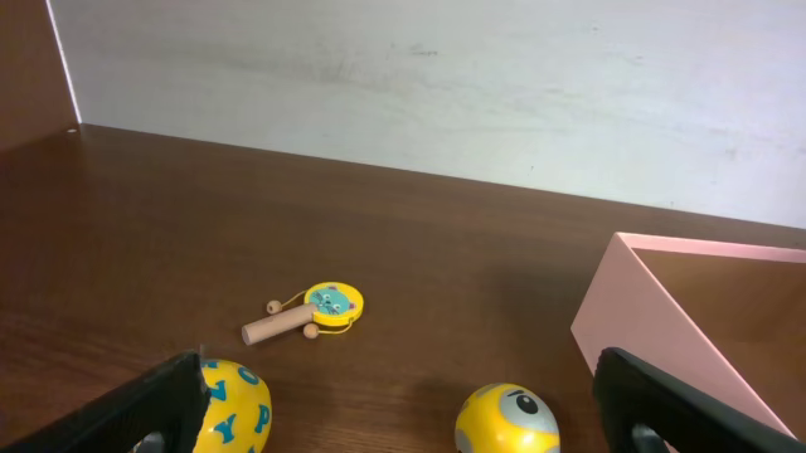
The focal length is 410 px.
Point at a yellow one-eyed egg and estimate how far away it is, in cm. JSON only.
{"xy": [505, 422], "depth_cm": 21.6}
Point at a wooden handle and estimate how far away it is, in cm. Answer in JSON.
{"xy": [275, 325], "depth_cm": 30.7}
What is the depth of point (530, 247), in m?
0.478
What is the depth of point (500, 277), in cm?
42.0
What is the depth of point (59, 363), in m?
0.275
